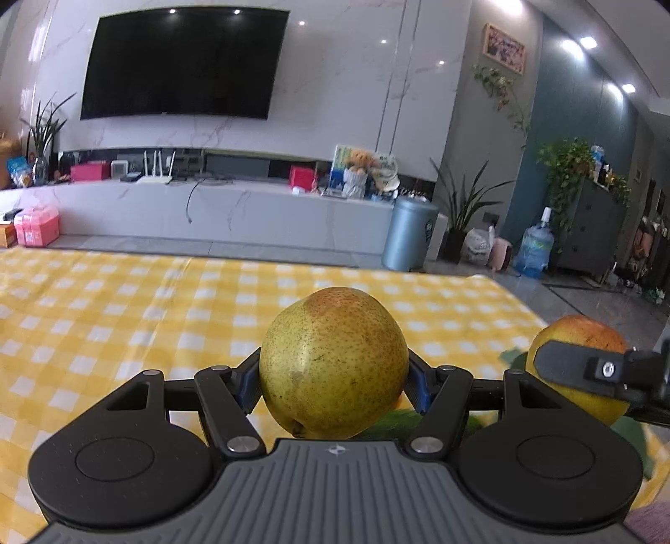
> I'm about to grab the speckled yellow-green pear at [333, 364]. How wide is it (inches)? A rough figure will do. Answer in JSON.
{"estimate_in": 2}
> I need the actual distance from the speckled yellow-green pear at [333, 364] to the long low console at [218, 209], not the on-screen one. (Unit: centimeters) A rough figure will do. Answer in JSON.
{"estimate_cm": 161}
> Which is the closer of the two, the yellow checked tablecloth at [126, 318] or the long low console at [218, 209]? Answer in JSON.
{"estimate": "yellow checked tablecloth"}
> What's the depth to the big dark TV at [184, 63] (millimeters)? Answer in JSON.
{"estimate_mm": 1257}
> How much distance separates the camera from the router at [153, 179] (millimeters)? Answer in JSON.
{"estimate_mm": 1436}
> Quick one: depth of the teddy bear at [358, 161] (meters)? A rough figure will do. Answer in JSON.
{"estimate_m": 1.74}
